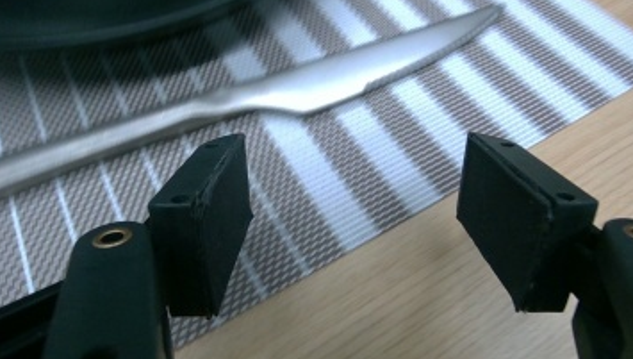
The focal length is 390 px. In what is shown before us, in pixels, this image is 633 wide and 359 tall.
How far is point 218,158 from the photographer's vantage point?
0.294ft

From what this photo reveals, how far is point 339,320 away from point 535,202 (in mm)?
57

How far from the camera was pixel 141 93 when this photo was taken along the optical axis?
13.9 cm

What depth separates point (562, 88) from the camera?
140mm

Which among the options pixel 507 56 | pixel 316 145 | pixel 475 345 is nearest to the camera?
pixel 475 345

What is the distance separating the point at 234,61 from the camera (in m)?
0.15

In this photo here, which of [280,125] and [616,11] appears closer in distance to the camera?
[280,125]

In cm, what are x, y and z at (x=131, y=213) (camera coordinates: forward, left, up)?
(11.6, 5.4, -1.0)

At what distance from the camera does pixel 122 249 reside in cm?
6.8

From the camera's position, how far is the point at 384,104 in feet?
0.45

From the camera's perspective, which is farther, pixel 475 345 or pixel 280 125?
pixel 280 125

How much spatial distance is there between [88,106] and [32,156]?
2.4 cm

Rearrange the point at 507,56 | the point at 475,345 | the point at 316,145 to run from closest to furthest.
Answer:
the point at 475,345 < the point at 316,145 < the point at 507,56

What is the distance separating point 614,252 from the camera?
0.200 feet

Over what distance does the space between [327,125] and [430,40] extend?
5.6 cm

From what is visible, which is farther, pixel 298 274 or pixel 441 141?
pixel 441 141

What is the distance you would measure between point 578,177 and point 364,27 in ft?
0.32

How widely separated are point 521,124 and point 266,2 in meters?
0.11

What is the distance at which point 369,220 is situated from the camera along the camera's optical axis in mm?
115

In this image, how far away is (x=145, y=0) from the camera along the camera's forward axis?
0.471ft

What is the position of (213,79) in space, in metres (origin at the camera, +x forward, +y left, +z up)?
(0.142, 0.037, 0.036)

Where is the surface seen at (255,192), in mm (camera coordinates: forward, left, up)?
(120, 18, -4)

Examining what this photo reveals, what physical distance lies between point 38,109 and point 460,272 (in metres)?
0.15
